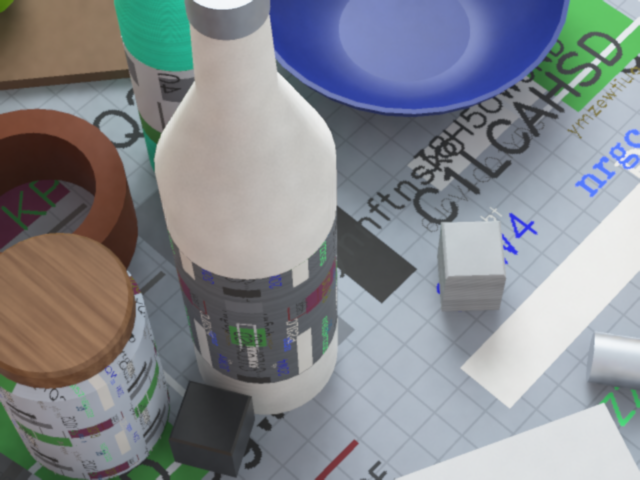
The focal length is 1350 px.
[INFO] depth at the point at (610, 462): 66 cm.
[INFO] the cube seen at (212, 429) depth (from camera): 67 cm.
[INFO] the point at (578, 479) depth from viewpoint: 66 cm.
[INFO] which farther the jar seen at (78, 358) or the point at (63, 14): The point at (63, 14).
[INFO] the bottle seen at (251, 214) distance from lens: 54 cm.
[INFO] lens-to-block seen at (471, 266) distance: 71 cm.
